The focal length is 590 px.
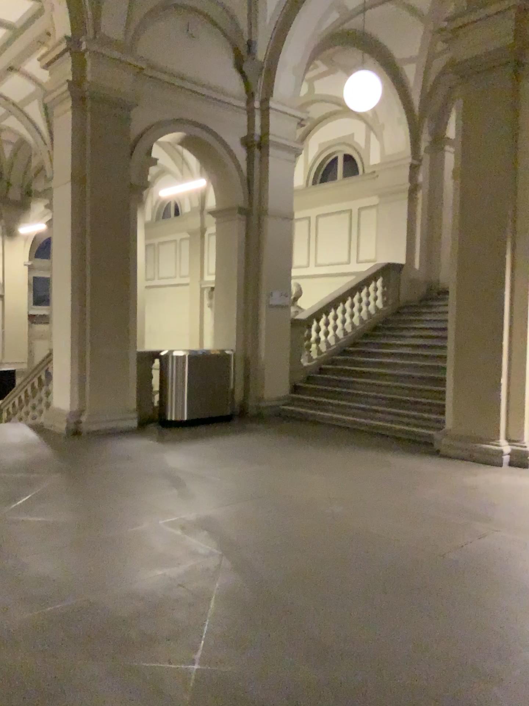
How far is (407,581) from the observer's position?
318 centimetres

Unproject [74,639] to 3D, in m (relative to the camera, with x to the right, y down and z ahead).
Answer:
(-0.81, 1.27, 2.53)

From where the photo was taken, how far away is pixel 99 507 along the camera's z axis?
14.1 feet

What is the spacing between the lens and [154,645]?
8.24ft

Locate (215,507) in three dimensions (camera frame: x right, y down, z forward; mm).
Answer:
(-360, 1203, 4367)

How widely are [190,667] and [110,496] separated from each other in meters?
2.39

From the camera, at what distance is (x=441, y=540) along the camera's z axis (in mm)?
3789

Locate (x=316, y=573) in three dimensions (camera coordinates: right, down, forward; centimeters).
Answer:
(30, 126, 326)

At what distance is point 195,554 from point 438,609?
1399mm

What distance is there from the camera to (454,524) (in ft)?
13.4

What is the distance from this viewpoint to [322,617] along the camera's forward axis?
2.76 metres

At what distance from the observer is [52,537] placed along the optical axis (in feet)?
12.2

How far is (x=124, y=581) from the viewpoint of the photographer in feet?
10.2

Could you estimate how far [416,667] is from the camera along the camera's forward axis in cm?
240
